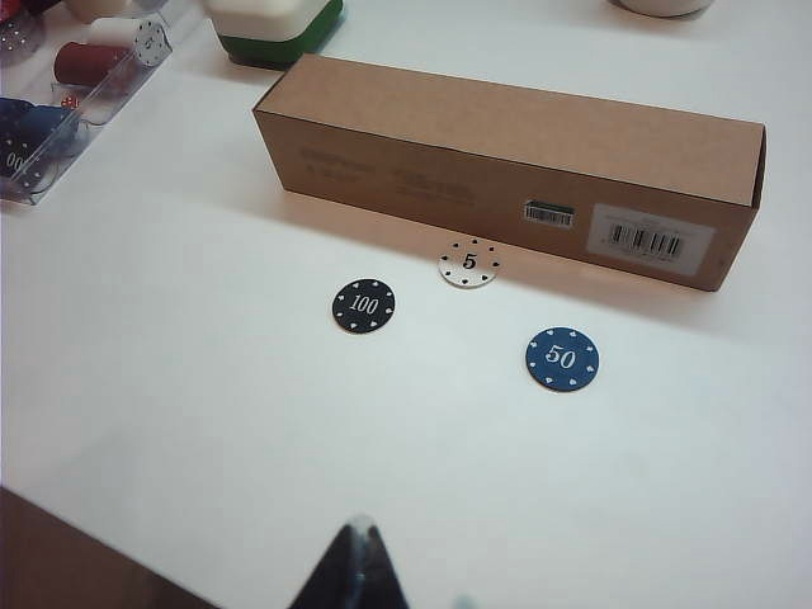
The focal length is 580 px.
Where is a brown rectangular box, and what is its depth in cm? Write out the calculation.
Location: (508, 141)
Opposite edges: (262, 133), (757, 211)
Size in the image = √((757 − 262)² + (211 − 133)²) = 501 px
Real size ≈ 28.7 cm
Depth = focal length × real size / size in the image = 580 × 28.7 / 501 = 33.2 cm
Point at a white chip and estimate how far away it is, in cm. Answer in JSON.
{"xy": [470, 264], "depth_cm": 35.8}
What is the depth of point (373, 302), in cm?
35.0
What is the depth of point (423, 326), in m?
0.336
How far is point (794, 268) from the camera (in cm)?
32.9
